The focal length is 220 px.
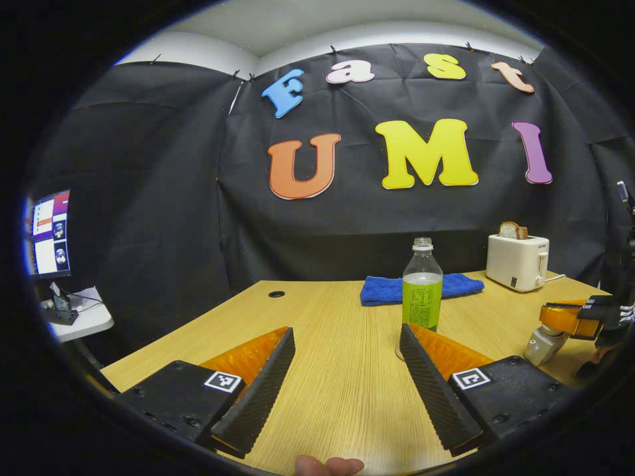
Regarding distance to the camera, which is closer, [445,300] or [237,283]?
[445,300]

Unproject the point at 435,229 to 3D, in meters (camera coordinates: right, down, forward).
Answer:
(0.357, -0.031, 0.571)

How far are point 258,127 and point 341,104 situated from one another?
366 mm

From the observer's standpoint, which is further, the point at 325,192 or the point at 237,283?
the point at 237,283

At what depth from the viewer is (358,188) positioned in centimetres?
64.4

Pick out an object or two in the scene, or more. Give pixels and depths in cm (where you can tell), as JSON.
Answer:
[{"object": "table", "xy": [332, 344], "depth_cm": 31.3}, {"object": "white teapot", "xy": [540, 345]}]

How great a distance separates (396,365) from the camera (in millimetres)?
232

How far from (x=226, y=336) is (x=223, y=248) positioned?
1.696ft

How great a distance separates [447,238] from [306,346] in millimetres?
534

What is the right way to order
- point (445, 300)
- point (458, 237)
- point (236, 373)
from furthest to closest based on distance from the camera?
point (458, 237) > point (445, 300) > point (236, 373)

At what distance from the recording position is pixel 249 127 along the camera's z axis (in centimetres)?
79.2

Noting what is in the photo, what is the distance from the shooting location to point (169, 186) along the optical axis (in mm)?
651

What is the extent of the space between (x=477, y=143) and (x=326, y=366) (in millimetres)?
841

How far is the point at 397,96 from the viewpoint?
57.7 cm

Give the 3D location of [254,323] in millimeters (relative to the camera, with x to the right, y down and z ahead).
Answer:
(-138, 202, 401)

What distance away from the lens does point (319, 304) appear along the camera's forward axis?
48.8 cm

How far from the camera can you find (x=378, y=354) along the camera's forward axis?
10.46 inches

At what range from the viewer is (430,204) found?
1.884ft
